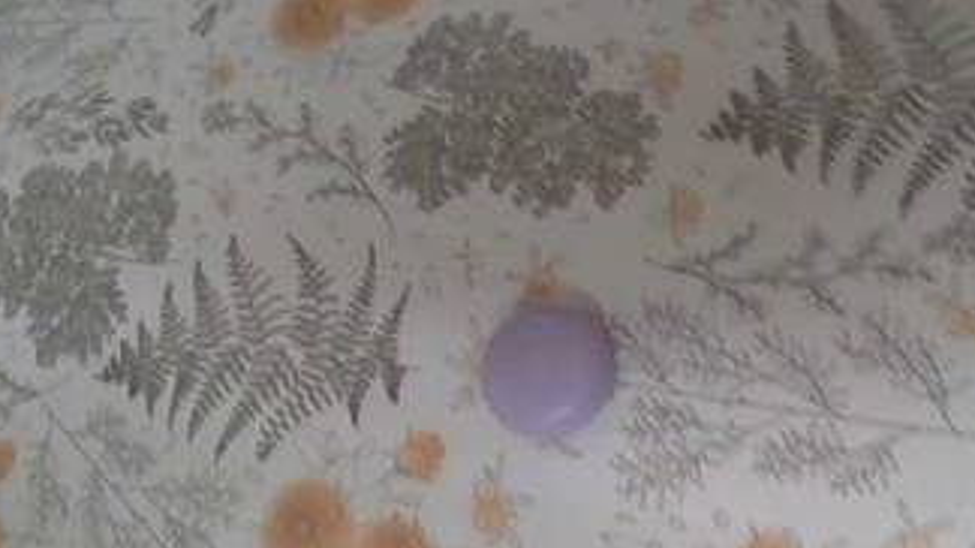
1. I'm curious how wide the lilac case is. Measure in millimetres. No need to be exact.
48 millimetres.
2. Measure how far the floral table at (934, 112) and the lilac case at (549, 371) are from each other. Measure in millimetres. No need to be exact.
163 millimetres.
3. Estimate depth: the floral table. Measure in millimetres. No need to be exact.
412 millimetres.
